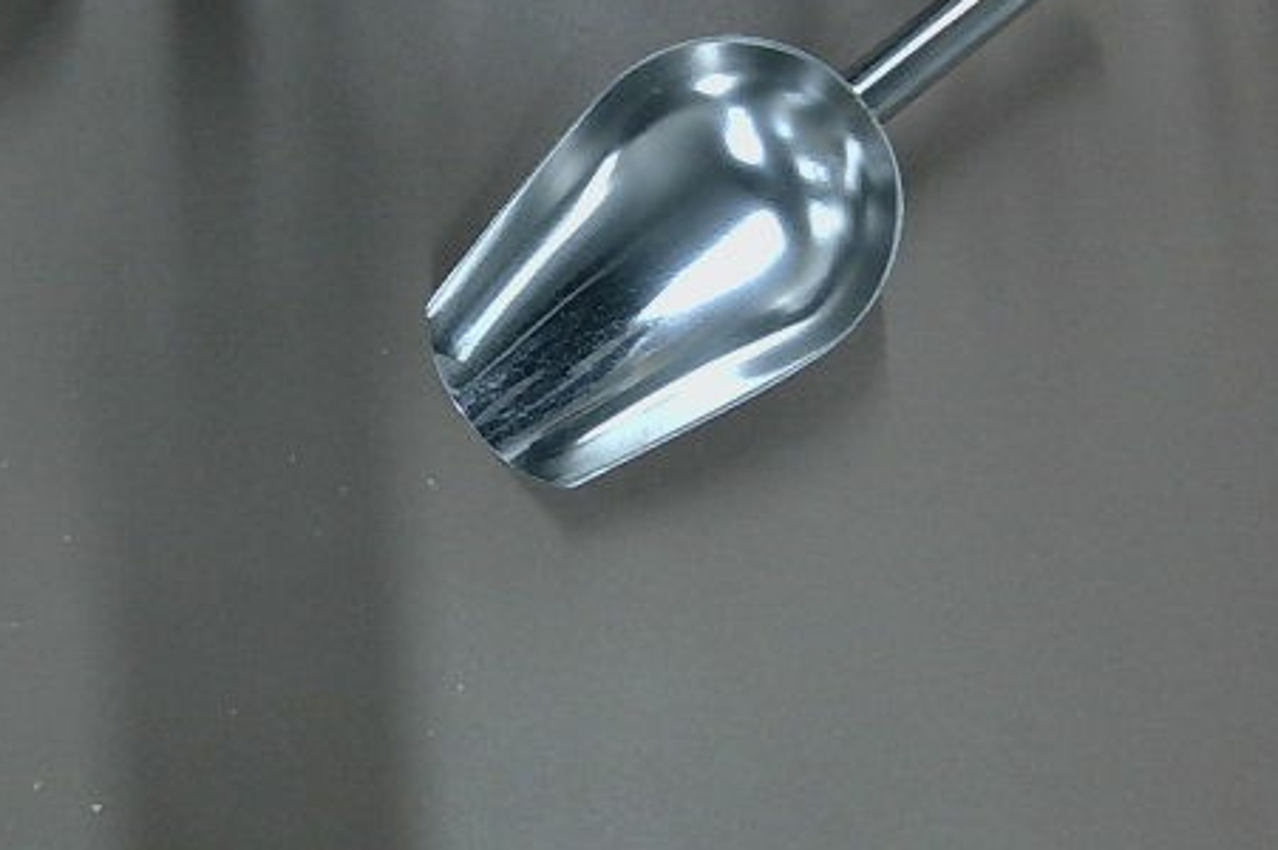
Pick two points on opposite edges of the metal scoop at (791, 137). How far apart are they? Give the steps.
Real span ~ 8.1 cm
Edges: (695, 40), (897, 243)
Span in the image = sqrt((897 - 695)**2 + (243 - 40)**2) = 286 px
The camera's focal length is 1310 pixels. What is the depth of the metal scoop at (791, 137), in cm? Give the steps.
Distance from the camera = focal length * real span / span in the image = 1310 * 8.1 / 286 = 37.1 cm
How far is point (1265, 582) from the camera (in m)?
0.395
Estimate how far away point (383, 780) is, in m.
0.400
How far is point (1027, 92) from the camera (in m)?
0.408
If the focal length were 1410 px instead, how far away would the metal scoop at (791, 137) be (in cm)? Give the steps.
Distance from the camera = focal length * real span / span in the image = 1410 * 8.1 / 286 = 39.9 cm
